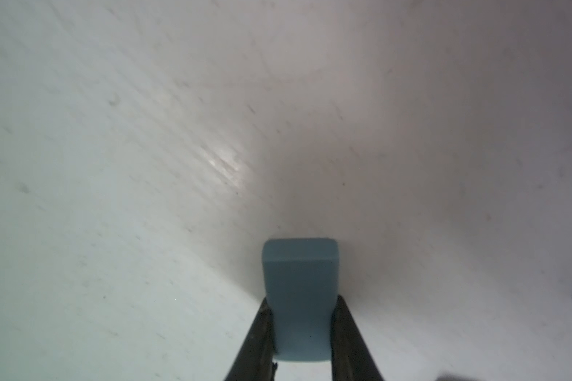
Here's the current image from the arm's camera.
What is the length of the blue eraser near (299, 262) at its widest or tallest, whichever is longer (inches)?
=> In the real world, the longest dimension of the blue eraser near (299, 262) is about 1.8 in.
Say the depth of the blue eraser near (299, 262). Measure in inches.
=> From the lens, the blue eraser near (299, 262) is about 3.1 in away.
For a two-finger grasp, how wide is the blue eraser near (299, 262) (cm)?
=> The blue eraser near (299, 262) measures 2.4 cm across.
